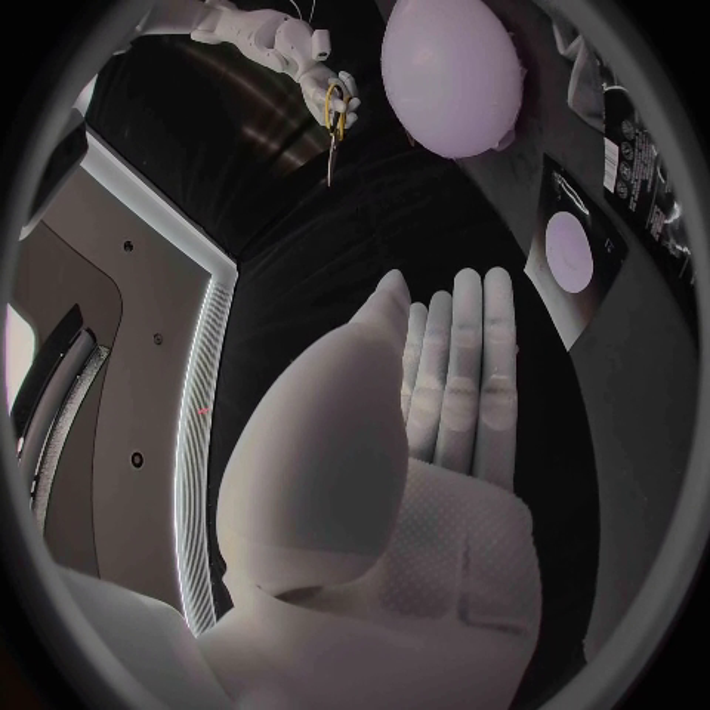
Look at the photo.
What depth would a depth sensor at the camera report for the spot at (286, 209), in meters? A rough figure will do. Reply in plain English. Around 1.28 m.
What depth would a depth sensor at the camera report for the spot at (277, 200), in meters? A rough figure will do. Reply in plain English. Around 1.21 m.
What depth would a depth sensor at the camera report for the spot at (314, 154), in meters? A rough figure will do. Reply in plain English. Around 1.01 m.
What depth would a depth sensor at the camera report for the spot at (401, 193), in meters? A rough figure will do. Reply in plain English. Around 0.84 m.
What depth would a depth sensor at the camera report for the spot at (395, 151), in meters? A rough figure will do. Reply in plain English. Around 0.94 m.
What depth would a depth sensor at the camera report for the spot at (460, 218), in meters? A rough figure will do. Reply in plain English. Around 0.65 m.
